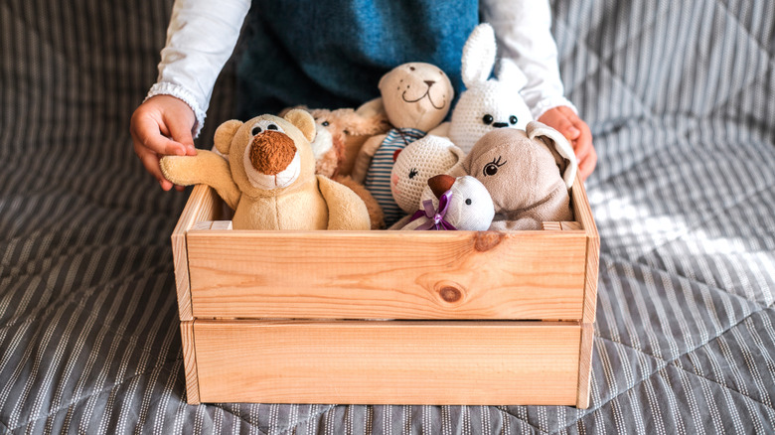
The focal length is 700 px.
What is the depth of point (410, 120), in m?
0.900
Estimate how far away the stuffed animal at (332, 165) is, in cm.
88.6
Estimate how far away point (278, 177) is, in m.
0.751
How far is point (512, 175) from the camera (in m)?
0.733
